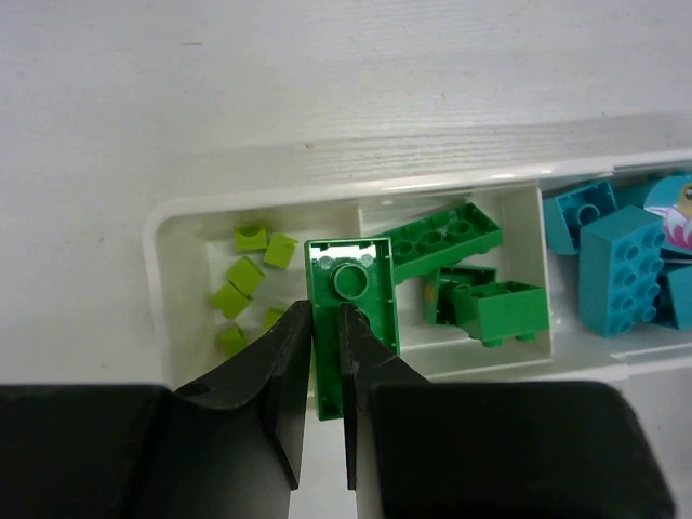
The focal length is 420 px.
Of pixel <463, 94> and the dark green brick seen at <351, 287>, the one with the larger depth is pixel <463, 94>.
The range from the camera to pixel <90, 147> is 0.22 meters.
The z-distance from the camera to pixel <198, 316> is 0.20 meters.
